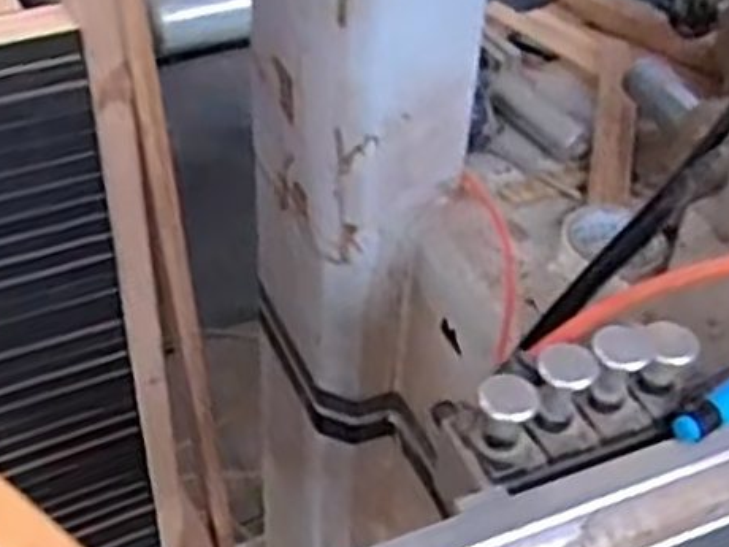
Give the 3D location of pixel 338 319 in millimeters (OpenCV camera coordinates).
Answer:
(-27, 48, 1141)

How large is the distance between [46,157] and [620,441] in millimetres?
364

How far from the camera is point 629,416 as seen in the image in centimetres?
37.8

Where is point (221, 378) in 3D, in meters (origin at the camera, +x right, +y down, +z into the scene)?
(-0.257, 0.188, 1.968)

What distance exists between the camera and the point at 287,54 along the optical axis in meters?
1.04

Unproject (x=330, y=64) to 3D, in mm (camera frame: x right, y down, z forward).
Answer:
(-29, -178, 952)

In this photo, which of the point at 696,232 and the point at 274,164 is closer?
the point at 696,232

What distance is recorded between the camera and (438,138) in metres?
1.01

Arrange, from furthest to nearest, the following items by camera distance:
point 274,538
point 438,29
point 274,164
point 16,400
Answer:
point 274,538 > point 274,164 > point 438,29 > point 16,400

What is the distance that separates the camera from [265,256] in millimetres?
1330

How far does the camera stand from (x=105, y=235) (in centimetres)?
65.1

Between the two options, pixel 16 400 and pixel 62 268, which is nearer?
pixel 62 268

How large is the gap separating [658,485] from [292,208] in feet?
2.62

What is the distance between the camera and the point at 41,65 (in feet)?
1.86

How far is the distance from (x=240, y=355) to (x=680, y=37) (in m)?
1.01

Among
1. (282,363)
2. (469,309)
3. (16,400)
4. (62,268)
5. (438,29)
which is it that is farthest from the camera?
(282,363)

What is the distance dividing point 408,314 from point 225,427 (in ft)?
3.11

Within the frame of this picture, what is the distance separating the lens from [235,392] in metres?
1.98

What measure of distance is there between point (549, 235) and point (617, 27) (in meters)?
0.37

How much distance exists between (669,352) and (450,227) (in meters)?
0.67

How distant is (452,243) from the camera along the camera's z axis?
1.04m

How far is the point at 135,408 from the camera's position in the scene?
2.506 ft

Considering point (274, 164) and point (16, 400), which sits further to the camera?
point (274, 164)
